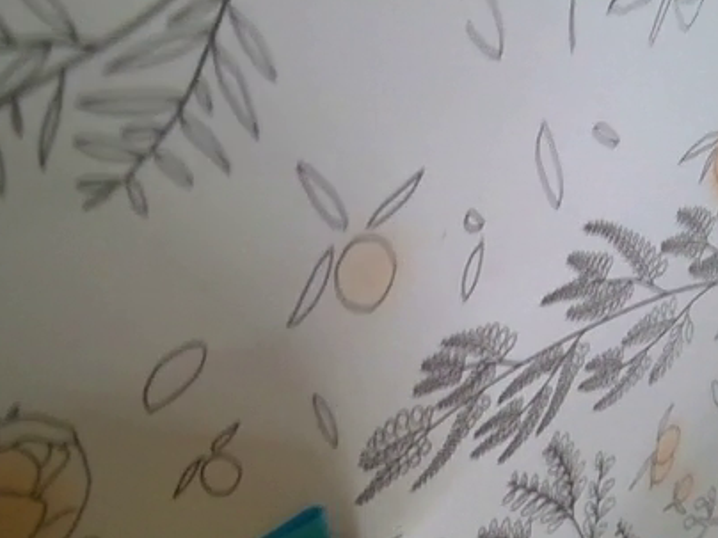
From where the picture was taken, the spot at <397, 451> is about 4 in away.
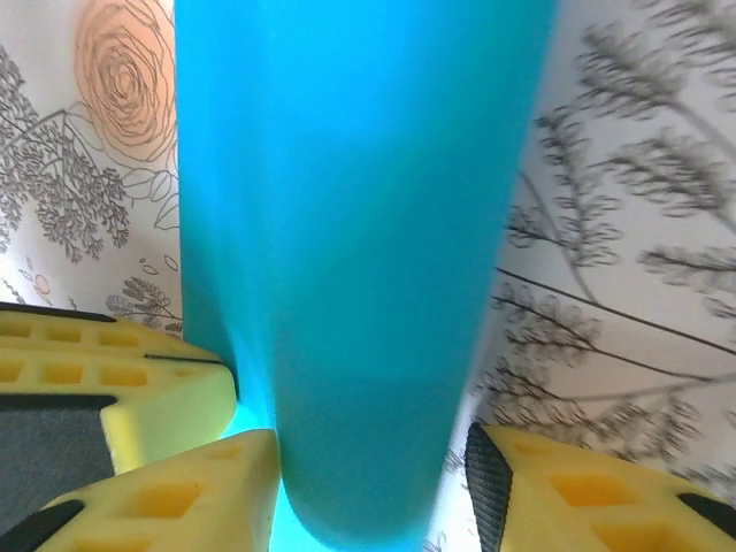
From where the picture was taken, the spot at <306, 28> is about 3 in away.
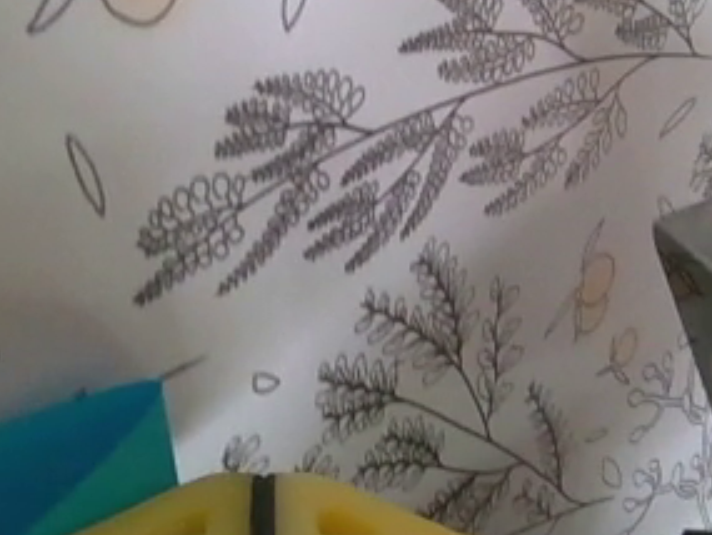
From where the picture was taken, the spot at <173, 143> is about 4 in away.
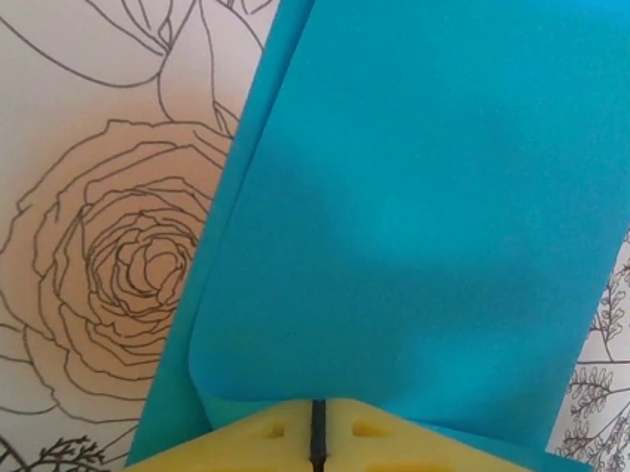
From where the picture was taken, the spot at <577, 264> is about 5 in away.
